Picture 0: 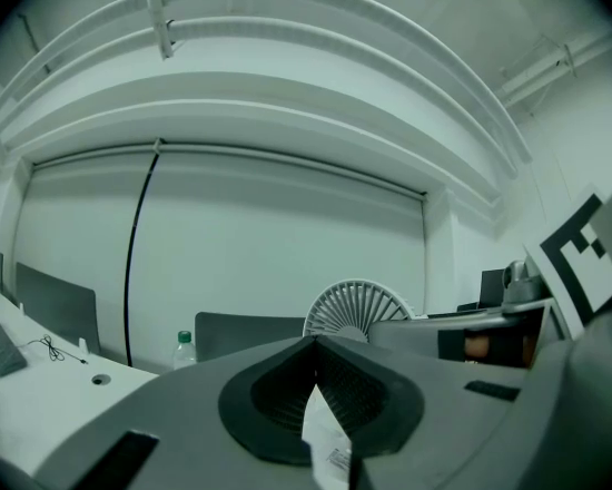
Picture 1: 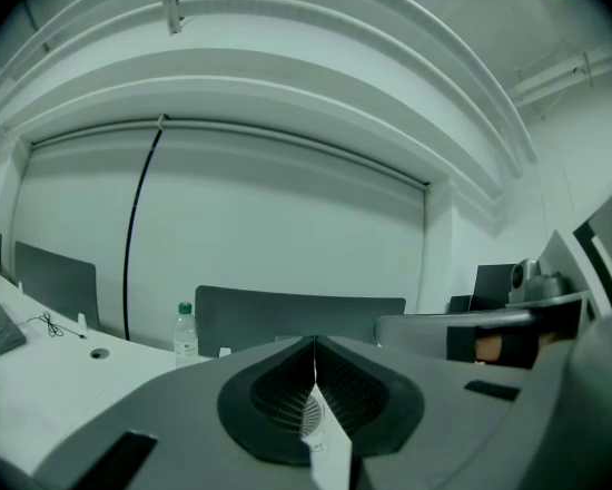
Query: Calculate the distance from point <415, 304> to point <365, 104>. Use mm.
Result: 1296 millimeters.
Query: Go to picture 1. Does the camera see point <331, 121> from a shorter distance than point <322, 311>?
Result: No.
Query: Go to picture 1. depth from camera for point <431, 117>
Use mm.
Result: 755 millimeters.
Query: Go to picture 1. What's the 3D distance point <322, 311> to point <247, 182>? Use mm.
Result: 678 millimeters.
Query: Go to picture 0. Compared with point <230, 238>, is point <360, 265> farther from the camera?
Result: Yes.
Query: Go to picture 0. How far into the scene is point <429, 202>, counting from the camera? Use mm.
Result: 1041 millimeters.
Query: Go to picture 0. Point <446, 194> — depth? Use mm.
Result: 918 millimeters.
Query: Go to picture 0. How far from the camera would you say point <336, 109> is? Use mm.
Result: 778 millimeters.
